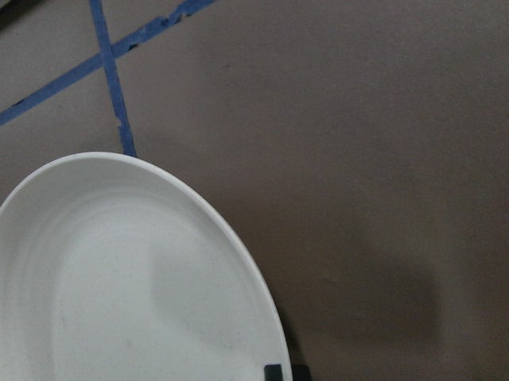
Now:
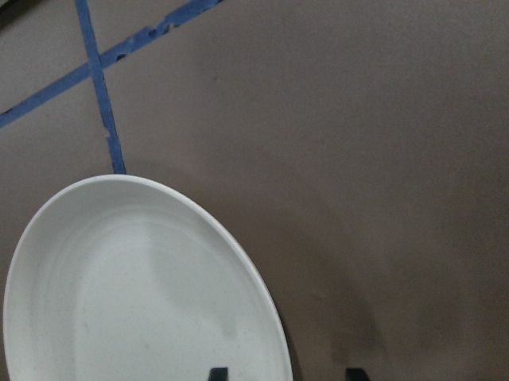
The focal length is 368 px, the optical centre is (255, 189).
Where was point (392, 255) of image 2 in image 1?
[417, 183]
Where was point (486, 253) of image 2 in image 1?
out of view
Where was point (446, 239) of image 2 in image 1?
[480, 160]
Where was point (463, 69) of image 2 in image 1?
out of view
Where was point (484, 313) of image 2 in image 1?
out of view
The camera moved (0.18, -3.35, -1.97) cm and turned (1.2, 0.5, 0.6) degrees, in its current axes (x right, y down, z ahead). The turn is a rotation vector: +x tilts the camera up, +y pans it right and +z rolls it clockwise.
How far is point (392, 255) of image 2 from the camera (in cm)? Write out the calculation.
In image 1: (417, 183)
Lens distortion: small
Without the rotation = (417, 183) rotated by (-1.2, -0.5, -0.6) degrees = (413, 189)
Parallax in y = 189 − 255 = -66 px
Pixels from centre = 189 − 189 = 0 px
Depth = (focal length × move down − pixels from centre × move ahead) ÷ parallax = (368 × (-3.35) − 0 × (-1.97)) ÷ (-66) = (-1232.8 − 0) ÷ (-66) = -1232.8 ÷ (-66) = 18.7 cm
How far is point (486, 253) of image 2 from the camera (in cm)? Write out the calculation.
In image 1: out of view, so can't triangulate
Depth by eye ≈ 16.7 cm
